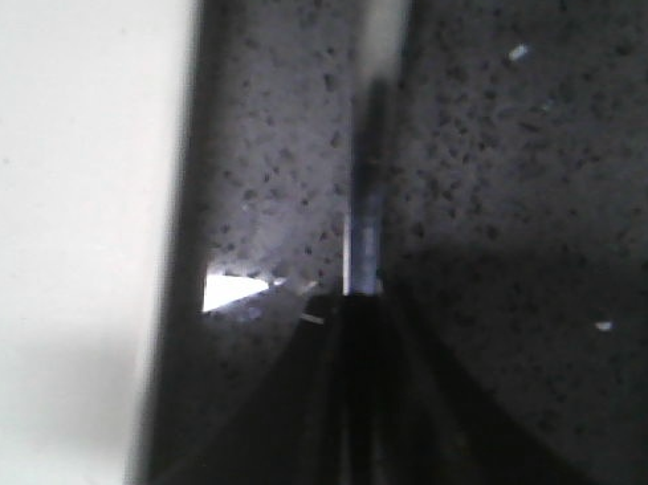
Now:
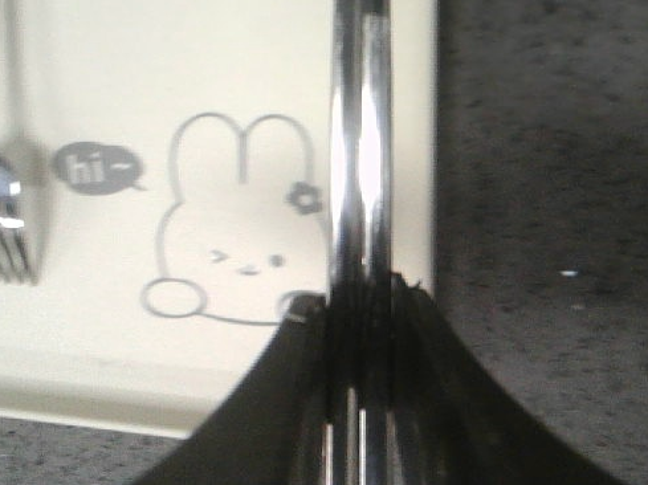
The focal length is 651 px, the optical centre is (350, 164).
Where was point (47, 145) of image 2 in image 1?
out of view
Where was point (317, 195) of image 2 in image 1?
out of view
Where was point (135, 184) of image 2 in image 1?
out of view
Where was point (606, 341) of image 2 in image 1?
out of view
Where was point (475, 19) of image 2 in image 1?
[249, 183]
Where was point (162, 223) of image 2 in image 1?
out of view
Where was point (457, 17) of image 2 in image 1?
[222, 179]
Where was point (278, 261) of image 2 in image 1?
out of view
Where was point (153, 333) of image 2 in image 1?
out of view
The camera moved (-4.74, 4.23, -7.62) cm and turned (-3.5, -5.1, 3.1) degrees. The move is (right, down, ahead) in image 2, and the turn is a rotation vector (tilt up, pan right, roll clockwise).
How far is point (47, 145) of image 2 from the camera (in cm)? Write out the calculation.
Match in image 1: out of view, so can't triangulate
Depth ≈ 22.4 cm
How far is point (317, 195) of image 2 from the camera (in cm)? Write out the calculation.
Match in image 1: out of view, so can't triangulate
Depth ≈ 21.4 cm
